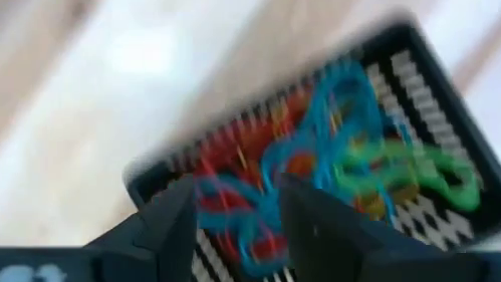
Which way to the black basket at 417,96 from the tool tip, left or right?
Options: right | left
right
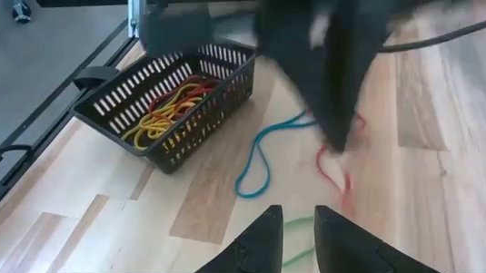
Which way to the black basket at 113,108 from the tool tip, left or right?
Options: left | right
left
